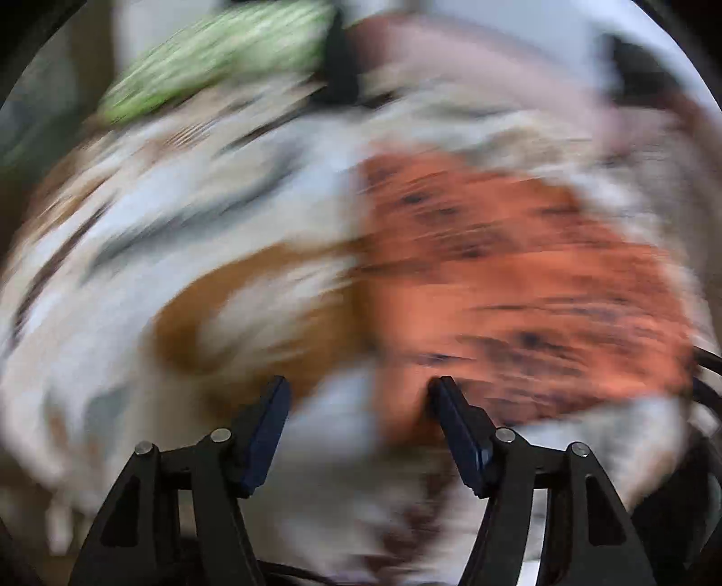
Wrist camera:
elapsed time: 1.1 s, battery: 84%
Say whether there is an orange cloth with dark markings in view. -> Yes, an orange cloth with dark markings is in view.
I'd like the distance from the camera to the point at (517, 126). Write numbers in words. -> Seventeen inches
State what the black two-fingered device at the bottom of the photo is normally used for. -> It is normally used for grasping and holding objects.
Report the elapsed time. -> The elapsed time is 1.1 s.
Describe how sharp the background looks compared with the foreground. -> The background is heavily blurred, while the foreground is noticeably sharper.
